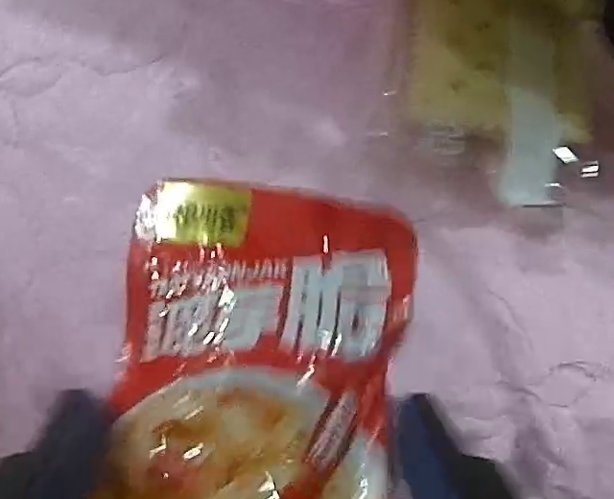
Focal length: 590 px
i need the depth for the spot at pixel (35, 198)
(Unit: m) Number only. 0.13
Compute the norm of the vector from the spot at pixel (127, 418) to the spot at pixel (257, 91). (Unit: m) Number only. 0.08
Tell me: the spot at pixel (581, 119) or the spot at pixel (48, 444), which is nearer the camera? spot at pixel (48, 444)
